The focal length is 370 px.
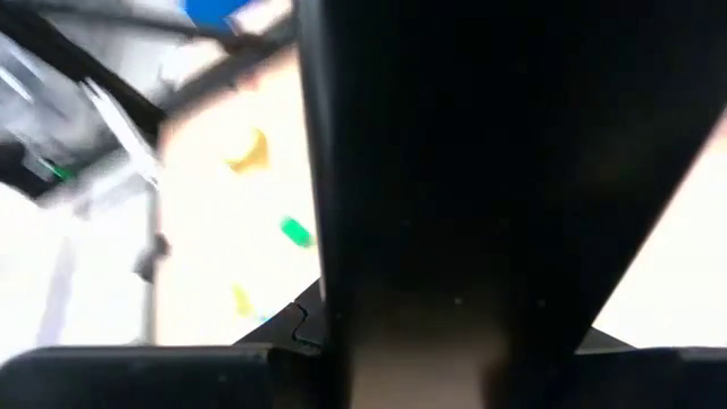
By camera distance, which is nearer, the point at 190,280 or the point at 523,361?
the point at 523,361

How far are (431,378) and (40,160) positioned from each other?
0.776 metres

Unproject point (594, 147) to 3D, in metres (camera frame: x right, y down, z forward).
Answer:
(0.026, -0.007, 0.042)

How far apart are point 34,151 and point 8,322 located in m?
0.268

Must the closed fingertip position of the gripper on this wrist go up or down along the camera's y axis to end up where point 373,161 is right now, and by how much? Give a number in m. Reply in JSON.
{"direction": "up", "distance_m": 0.024}

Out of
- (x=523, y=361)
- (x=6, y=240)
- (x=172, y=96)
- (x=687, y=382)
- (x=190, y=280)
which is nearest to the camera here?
(x=687, y=382)

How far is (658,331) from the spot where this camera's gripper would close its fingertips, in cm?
23.1

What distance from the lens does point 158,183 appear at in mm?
528

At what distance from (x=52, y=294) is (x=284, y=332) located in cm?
63.5

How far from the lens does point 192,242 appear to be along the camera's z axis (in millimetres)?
444

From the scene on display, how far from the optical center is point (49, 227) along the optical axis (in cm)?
60.2

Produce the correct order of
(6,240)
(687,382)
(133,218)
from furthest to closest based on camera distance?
(6,240) > (133,218) > (687,382)

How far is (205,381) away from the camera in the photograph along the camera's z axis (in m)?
0.035

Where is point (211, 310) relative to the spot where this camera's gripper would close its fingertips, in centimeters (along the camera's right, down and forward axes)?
(-17.3, 9.1, 27.8)

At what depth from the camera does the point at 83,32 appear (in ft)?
1.597

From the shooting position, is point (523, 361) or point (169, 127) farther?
point (169, 127)

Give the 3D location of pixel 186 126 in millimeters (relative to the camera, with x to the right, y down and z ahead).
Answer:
(-275, -124, 563)

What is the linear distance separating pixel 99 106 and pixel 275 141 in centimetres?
27.0

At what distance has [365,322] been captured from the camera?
61mm

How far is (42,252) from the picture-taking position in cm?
57.5

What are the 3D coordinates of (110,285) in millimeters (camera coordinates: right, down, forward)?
(-332, 102, 474)

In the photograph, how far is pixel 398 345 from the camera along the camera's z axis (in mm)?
63

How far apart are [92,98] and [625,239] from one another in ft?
2.088

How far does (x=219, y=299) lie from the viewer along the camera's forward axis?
1.281ft

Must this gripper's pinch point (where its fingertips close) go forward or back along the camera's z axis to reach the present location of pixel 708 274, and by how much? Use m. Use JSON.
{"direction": "forward", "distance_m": 0.131}

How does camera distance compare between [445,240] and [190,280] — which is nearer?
[445,240]

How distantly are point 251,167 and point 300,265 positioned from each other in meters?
0.162
